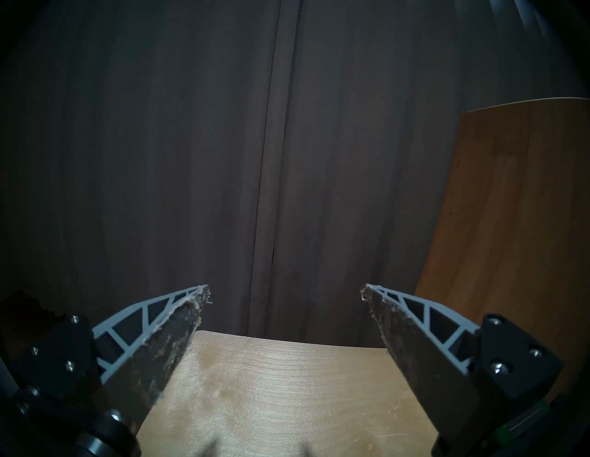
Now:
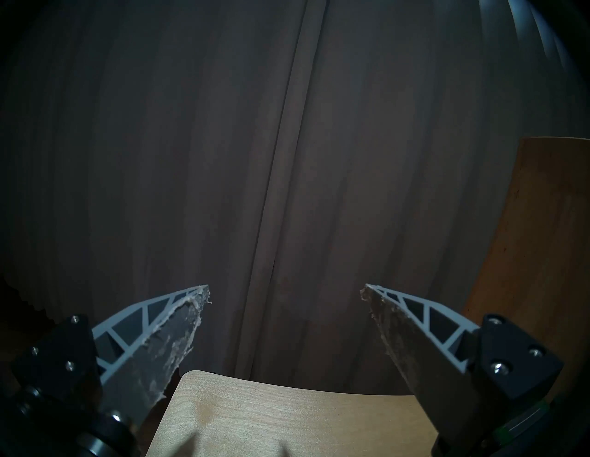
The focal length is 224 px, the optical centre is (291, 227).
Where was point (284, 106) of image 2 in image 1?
[268, 108]
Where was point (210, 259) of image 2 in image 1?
[215, 252]
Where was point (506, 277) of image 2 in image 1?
[452, 237]
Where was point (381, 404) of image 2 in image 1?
[355, 354]
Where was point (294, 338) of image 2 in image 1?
[298, 320]
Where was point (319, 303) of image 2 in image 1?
[318, 285]
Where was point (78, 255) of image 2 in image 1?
[95, 261]
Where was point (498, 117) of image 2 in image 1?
[475, 95]
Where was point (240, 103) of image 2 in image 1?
[228, 109]
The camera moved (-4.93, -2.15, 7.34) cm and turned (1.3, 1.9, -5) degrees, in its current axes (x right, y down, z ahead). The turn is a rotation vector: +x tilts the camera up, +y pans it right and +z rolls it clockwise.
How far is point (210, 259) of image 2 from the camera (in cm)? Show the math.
Same point in image 1: (215, 252)
Lens distortion: small
Without the rotation = (215, 252) rotated by (-1.3, -1.9, 5) degrees = (204, 250)
Parallax in y = 250 - 259 = -9 px, too small to triangulate
Depth by eye ≈ 82.1 cm
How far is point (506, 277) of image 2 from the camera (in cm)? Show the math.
Same point in image 1: (452, 237)
Lens distortion: too large to triangulate
Depth by eye ≈ 23.3 cm
